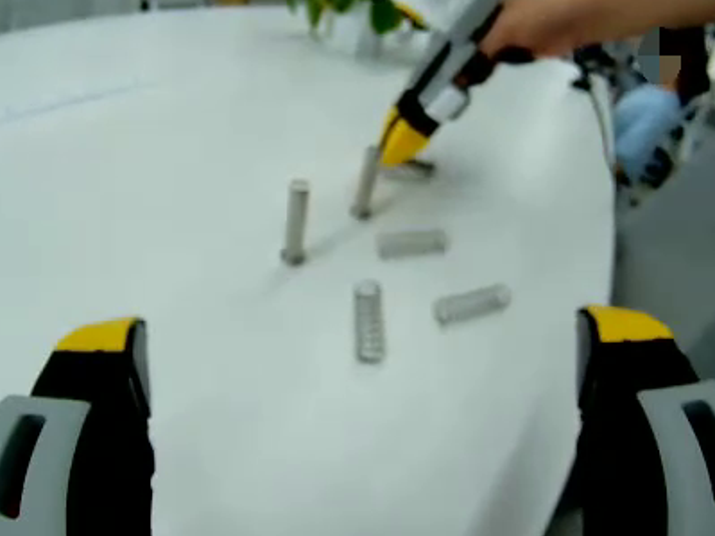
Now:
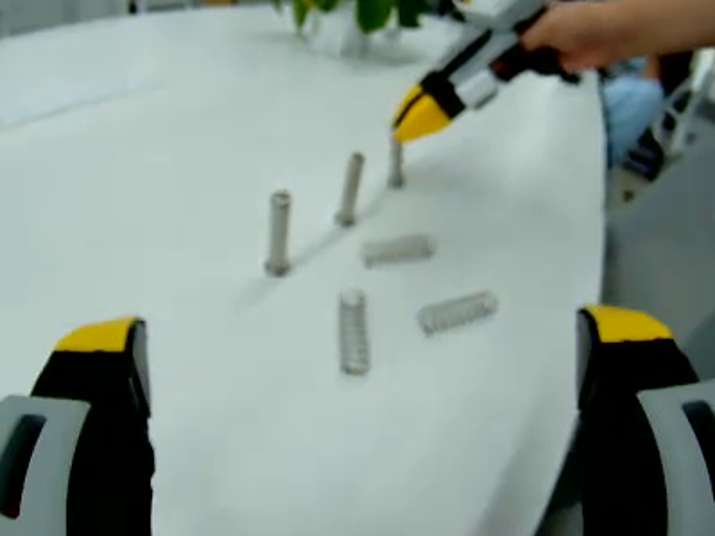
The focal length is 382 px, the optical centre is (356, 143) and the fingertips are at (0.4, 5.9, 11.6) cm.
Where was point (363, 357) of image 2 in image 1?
[378, 346]
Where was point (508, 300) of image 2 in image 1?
[520, 294]
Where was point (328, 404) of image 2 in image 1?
[339, 395]
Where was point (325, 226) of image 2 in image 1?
[341, 218]
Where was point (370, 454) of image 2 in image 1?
[382, 444]
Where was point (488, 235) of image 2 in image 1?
[500, 231]
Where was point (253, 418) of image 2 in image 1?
[265, 408]
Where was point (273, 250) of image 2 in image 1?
[290, 239]
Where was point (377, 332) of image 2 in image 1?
[391, 322]
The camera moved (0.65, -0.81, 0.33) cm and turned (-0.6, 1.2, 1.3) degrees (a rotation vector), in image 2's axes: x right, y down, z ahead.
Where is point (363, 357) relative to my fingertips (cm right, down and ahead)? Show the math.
Same point in image 1: (378, 346)
Lens distortion: too large to triangulate
Estimated depth ~ 18.4 cm
Right of the camera ~ 0.4 cm
Down from the camera ~ 11.6 cm
Offset = (right, down, depth) - fingertips = (0.4, 11.6, 18.4) - (0.4, 5.9, 11.6) = (0.0, 5.7, 6.8) cm
Would closing now pinch that exact spot? no
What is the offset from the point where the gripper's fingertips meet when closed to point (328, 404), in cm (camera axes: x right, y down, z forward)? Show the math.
Same point in image 1: (339, 395)
Lens distortion: too large to triangulate
Estimated depth ~ 15.5 cm
Right of the camera ~ -1.3 cm
Down from the camera ~ 12.8 cm
Offset = (right, down, depth) - fingertips = (-1.3, 12.8, 15.5) - (0.4, 5.9, 11.6) = (-1.7, 6.9, 3.9) cm
Would closing now pinch that exact spot? no
